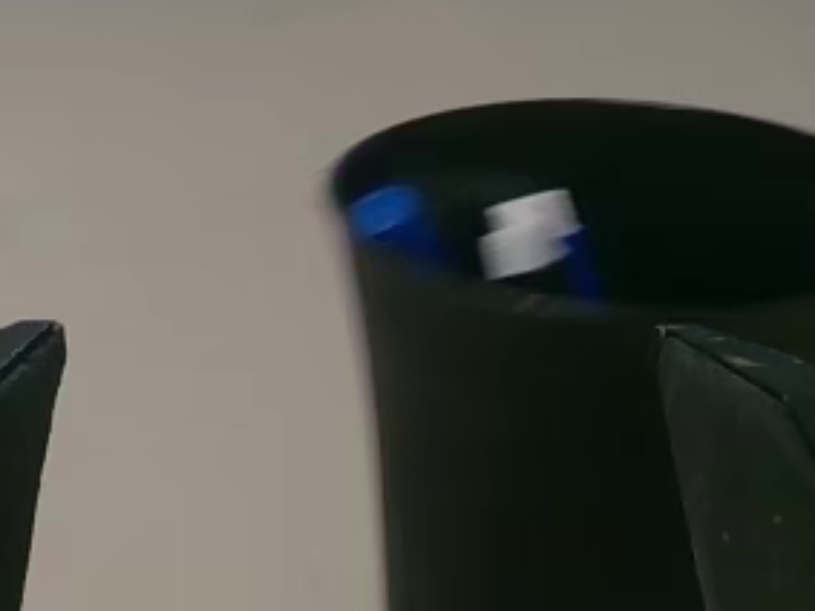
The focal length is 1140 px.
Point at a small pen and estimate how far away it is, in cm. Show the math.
Location: (528, 237)
Edges: (479, 244), (588, 244)
Apparent span = 588 - 479 = 109 px
Real span: about 1.9 cm
Distance from the camera = focal length * real span / apparent span = 1140 * 1.9 / 109 = 19.9 cm
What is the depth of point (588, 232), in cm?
19.9
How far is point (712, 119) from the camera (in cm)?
18.5
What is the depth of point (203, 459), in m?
0.302
